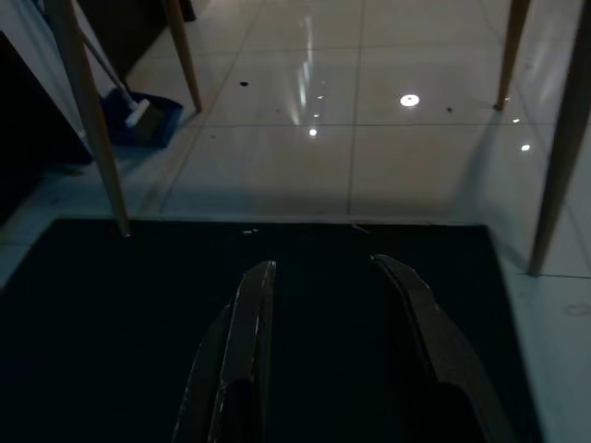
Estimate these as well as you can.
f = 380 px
1. What is the depth value of the point at [525, 153]? Use inches. Format: JSON
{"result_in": 41.2}
2. Give the depth of the point at [456, 180] relative to the camera. Use inches. Format: JSON
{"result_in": 40.2}
3. Estimate depth: the point at [454, 218]. Use inches. Format: JSON
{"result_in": 37.2}
